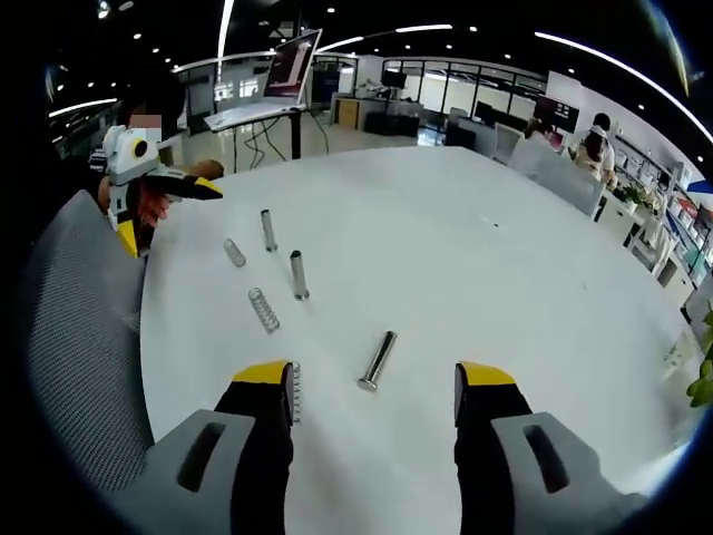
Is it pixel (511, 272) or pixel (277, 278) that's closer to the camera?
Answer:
pixel (277, 278)
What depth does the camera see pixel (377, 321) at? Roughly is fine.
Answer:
231 mm
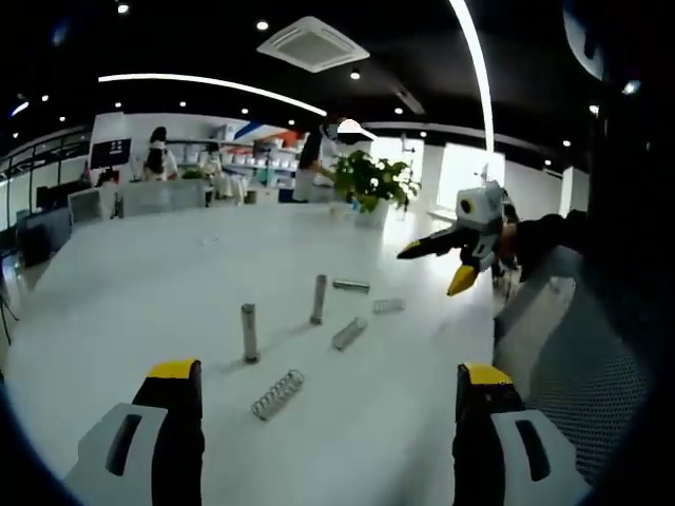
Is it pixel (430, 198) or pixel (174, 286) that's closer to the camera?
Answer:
pixel (174, 286)
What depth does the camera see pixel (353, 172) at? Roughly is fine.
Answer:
908 mm
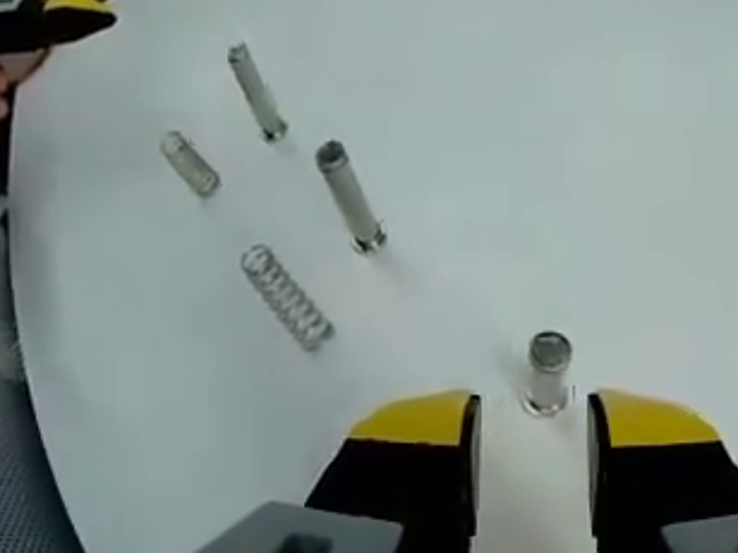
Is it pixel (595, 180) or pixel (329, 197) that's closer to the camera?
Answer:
pixel (595, 180)
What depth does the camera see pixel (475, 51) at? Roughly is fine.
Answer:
273 mm
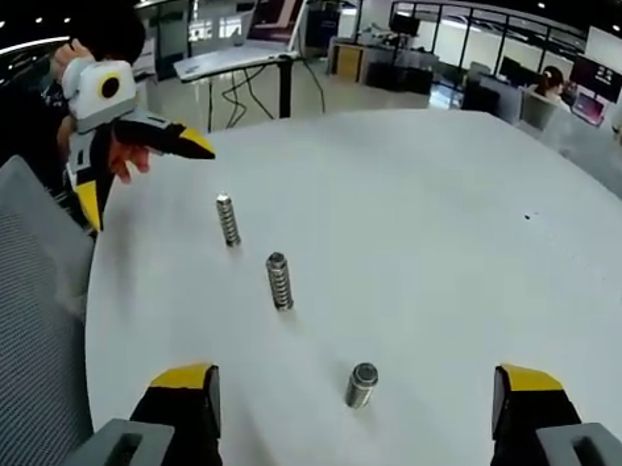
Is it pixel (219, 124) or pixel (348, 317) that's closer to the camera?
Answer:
pixel (348, 317)
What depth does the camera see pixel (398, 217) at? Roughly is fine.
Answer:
329 mm
